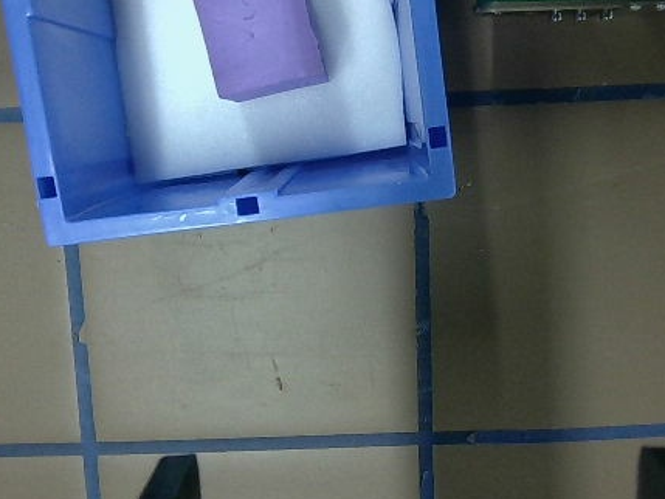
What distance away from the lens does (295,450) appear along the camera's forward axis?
526 mm

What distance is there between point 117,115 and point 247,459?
26.1 centimetres

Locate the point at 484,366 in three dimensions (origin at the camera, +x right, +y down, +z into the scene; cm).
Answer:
(10.7, 8.2, 50.5)

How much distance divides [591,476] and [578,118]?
10.11 inches

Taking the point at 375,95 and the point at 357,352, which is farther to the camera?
the point at 357,352

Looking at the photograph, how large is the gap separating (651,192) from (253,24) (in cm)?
28.6

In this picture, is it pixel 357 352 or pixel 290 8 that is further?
pixel 357 352

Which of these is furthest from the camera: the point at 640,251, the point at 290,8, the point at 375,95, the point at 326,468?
the point at 326,468

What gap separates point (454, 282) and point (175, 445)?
233 mm

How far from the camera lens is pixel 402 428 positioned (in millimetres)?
518

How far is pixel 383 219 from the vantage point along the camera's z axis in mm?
486

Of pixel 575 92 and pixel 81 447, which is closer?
pixel 575 92

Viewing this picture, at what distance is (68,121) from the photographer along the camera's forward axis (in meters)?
0.370

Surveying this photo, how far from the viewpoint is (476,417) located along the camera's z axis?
0.514 meters

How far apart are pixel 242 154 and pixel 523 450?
289 mm

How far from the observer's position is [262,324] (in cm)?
50.7

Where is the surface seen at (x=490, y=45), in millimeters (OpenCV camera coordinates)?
(103, -133, 457)

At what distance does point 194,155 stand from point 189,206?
0.095 m

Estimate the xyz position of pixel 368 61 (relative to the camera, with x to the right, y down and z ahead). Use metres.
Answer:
(0.021, -0.113, 0.426)

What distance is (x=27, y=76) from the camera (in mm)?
343

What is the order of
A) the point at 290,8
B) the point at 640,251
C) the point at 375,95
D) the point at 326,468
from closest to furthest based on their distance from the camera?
1. the point at 290,8
2. the point at 375,95
3. the point at 640,251
4. the point at 326,468

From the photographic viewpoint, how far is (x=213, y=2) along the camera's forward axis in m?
0.371

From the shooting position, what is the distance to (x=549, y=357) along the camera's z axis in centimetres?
50.1
